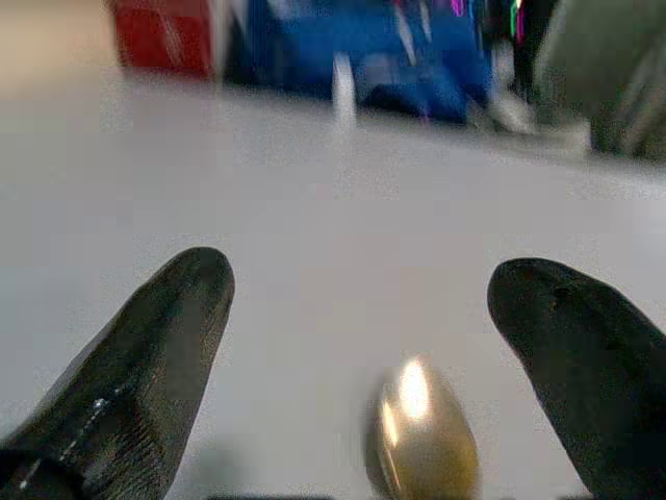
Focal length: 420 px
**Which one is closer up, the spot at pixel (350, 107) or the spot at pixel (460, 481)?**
The spot at pixel (460, 481) is nearer.

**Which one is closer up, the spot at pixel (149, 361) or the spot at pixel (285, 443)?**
The spot at pixel (149, 361) is nearer.

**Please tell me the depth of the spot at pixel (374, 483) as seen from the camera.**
It's about 15.1 cm away.

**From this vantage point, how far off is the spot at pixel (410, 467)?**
I'd say 15.7 cm.

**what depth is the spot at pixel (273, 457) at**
The camera is 15.3 cm from the spot at pixel (273, 457).

